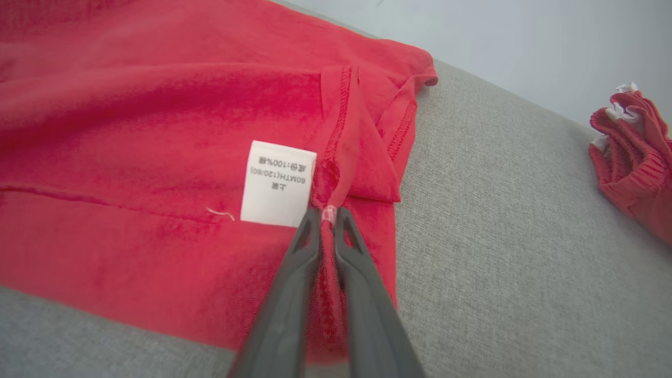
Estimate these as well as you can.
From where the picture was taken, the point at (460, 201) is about 6 in away.
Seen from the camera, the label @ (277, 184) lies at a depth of 4 in.
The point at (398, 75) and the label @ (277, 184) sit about 6 in from each other.
